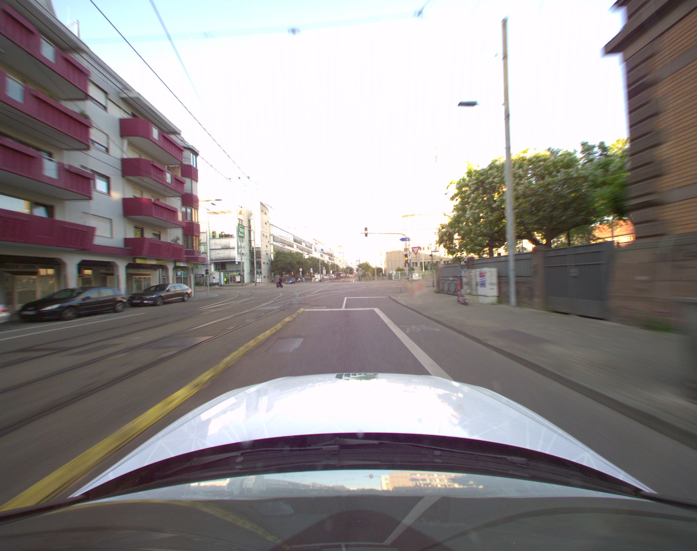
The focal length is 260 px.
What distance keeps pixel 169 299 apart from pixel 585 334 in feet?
74.0

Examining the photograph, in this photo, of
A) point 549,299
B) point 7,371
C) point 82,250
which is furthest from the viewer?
point 82,250

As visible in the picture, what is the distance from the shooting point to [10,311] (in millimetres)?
9921

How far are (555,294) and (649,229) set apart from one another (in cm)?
274

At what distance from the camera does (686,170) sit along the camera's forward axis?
469 centimetres

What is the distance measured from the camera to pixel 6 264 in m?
14.7

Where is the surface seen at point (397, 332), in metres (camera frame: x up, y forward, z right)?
(-1.55, 6.94, 1.17)

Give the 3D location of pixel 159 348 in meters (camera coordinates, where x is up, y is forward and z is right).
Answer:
(-1.72, 6.09, -4.53)

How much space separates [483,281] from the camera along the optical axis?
10493mm

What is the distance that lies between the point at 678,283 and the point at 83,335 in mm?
14932

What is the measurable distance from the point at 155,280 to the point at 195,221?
726 cm

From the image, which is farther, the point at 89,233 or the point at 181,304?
the point at 181,304

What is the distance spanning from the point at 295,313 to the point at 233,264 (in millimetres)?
74525

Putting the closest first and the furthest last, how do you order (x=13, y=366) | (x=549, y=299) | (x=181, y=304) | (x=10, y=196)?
1. (x=13, y=366)
2. (x=549, y=299)
3. (x=10, y=196)
4. (x=181, y=304)

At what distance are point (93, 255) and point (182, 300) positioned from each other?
20.1 feet

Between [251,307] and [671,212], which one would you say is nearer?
[671,212]

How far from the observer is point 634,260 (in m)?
5.40

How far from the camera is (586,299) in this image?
259 inches

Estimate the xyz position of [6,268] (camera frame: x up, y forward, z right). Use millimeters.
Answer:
(297, 14719, -19585)

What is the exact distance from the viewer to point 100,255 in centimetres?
1637

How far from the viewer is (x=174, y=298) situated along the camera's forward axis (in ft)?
63.0

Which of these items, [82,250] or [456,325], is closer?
[456,325]

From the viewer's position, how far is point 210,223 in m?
76.2
